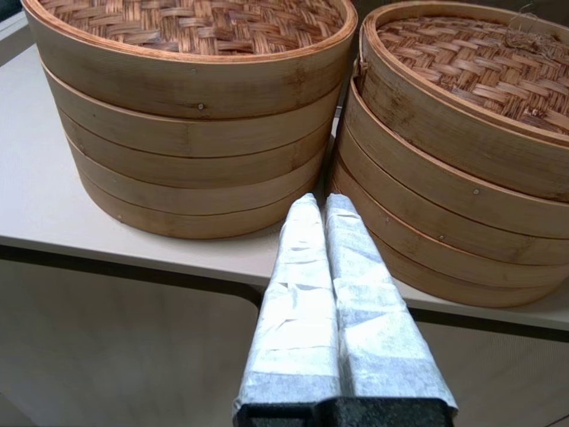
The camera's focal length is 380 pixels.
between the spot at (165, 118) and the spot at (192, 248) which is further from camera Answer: The spot at (192, 248) is further.
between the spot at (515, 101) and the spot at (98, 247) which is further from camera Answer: The spot at (98, 247) is further.
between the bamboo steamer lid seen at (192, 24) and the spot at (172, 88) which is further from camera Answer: The bamboo steamer lid seen at (192, 24) is further.
